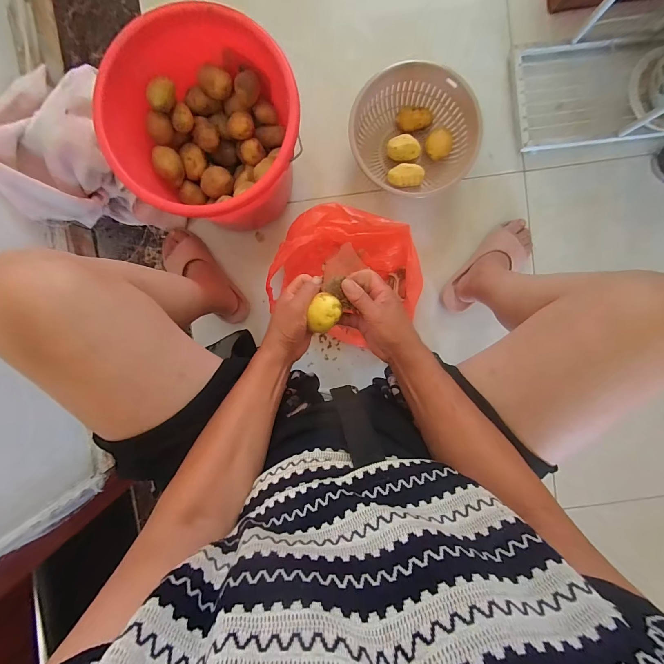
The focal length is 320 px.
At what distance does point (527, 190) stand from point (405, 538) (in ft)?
2.668

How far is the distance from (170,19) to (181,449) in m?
0.602

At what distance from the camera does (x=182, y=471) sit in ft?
1.078

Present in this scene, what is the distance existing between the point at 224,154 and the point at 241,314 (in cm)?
32.8

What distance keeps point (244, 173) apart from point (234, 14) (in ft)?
0.704

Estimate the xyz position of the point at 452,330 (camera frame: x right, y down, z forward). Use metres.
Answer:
(0.272, -0.004, 0.725)

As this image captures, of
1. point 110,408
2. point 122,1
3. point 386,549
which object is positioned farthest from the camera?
point 122,1

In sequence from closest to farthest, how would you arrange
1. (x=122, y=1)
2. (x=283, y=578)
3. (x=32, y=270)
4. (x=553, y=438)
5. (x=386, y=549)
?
1. (x=283, y=578)
2. (x=386, y=549)
3. (x=32, y=270)
4. (x=553, y=438)
5. (x=122, y=1)

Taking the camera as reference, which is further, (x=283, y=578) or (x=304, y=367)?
(x=304, y=367)

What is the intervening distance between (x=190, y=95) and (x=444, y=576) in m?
0.749

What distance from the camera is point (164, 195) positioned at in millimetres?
575

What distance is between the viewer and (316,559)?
0.731 ft

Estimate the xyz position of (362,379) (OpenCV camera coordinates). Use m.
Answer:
(0.070, 0.109, 0.736)

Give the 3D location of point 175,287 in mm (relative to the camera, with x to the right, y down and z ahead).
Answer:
(-218, -62, 447)

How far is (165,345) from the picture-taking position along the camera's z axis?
1.092 ft

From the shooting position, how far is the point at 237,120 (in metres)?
0.568

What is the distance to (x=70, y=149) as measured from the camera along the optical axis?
539mm

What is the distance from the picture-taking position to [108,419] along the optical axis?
0.996 ft

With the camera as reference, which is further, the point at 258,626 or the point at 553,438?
the point at 553,438

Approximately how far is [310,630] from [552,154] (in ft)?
3.053

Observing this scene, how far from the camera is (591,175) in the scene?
0.718m

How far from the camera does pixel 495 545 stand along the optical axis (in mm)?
238

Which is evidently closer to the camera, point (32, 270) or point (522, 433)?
point (32, 270)
